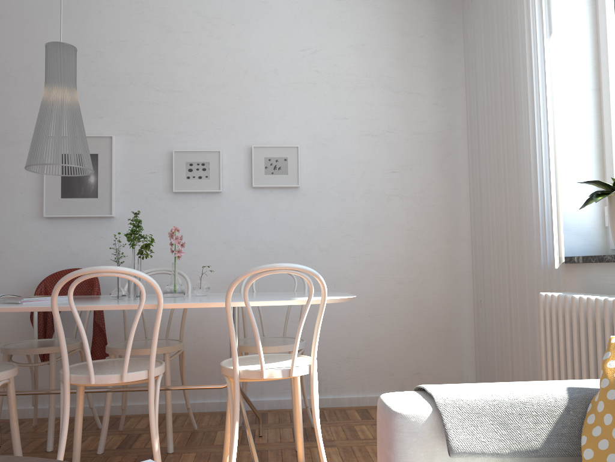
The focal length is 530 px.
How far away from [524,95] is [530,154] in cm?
31

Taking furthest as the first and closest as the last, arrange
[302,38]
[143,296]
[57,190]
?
1. [302,38]
2. [57,190]
3. [143,296]

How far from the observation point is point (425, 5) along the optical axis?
368 centimetres

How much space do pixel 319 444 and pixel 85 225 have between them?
2.19 meters

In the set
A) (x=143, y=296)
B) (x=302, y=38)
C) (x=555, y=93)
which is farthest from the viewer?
(x=302, y=38)

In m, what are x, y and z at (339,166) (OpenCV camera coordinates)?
(0.22, -0.49, 3.57)

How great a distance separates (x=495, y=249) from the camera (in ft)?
10.1

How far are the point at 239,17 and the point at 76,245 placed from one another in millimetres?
1849

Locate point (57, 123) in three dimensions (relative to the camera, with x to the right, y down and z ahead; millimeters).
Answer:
(-1204, -564, 2563)

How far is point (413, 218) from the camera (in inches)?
141

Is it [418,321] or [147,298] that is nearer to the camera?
[147,298]

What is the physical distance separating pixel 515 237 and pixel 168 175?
2.16 meters

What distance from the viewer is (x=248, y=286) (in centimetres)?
196

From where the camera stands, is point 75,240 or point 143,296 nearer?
point 143,296

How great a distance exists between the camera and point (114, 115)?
3.48 meters

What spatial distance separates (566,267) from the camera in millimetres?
2481

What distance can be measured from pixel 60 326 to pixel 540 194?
217 centimetres

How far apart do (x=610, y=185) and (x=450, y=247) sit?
1514mm

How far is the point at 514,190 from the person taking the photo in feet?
9.21

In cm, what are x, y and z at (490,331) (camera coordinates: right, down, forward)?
(108, 54, 314)

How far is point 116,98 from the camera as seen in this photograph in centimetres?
349

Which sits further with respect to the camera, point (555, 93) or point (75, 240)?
point (75, 240)

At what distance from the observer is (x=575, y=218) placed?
253 cm
